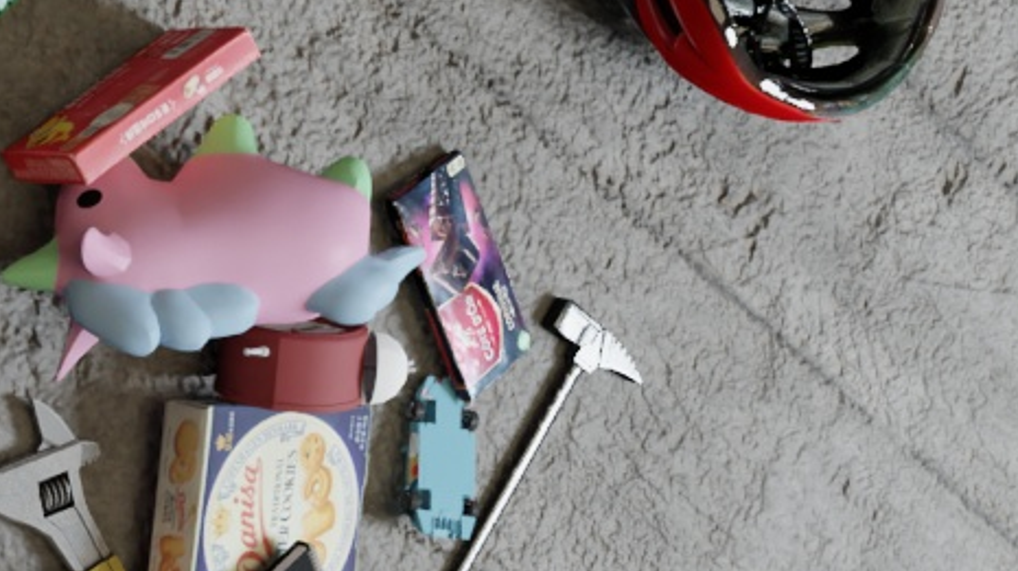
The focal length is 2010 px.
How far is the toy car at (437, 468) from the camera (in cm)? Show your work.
Opposite edges: (444, 381), (439, 542)
Physical size ≈ 10.8 cm
Apparent size = √((444 − 439)² + (542 − 381)²) = 161 px
Distance from the camera = focal length × physical size ÷ apparent size = 2010 × 10.8 ÷ 161 = 134.8 cm
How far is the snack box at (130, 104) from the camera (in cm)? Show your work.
Opposite edges: (24, 181), (237, 26)
Physical size ≈ 14.8 cm
Apparent size = √((237 − 24)² + (181 − 26)²) = 263 px
Distance from the camera = focal length × physical size ÷ apparent size = 2010 × 14.8 ÷ 263 = 113.1 cm
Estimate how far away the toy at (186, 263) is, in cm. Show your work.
Opposite edges: (2, 276), (371, 215)
Physical size ≈ 21.2 cm
Apparent size = √((371 − 2)² + (276 − 215)²) = 374 px
Distance from the camera = focal length × physical size ÷ apparent size = 2010 × 21.2 ÷ 374 = 113.9 cm
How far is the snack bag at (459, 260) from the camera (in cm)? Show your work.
Opposite edges: (423, 172), (500, 377)
Physical size ≈ 14.4 cm
Apparent size = √((500 − 423)² + (377 − 172)²) = 219 px
Distance from the camera = focal length × physical size ÷ apparent size = 2010 × 14.4 ÷ 219 = 132.2 cm
